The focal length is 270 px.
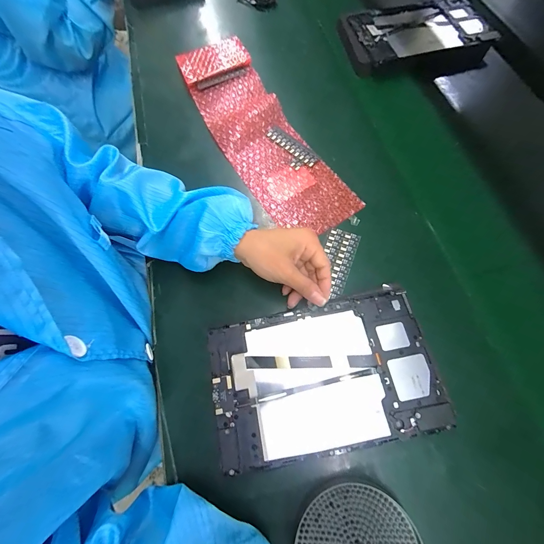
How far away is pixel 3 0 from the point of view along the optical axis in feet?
1.575

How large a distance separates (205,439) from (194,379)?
2.62 inches

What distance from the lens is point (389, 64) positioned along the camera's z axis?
1.500ft

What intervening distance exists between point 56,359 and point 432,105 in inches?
24.60

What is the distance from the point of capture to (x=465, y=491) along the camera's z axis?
0.868 feet

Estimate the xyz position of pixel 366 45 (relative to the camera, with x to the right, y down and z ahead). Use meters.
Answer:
(0.163, -0.392, 0.476)

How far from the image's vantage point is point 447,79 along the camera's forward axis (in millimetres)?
485

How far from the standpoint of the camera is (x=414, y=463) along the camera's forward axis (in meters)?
0.281

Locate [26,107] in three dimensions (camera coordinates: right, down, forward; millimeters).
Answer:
(-250, -168, 280)

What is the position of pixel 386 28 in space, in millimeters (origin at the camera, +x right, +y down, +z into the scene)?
(202, -427, 482)

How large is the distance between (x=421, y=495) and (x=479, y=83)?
0.632 metres

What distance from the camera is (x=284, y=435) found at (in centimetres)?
29.5

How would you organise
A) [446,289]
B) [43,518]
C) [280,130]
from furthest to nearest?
[280,130] > [446,289] > [43,518]

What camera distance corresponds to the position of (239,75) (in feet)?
1.571

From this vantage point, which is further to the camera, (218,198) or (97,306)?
(218,198)

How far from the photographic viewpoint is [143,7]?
59.5 centimetres

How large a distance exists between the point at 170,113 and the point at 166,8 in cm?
28.7

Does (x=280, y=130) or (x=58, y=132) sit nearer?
(x=58, y=132)

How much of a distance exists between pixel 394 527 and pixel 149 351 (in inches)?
11.81

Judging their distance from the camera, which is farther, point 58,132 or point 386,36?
point 386,36

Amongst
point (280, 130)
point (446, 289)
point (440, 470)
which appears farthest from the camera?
point (280, 130)

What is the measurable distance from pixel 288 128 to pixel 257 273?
27.2 cm

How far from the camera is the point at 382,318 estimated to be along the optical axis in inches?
12.45
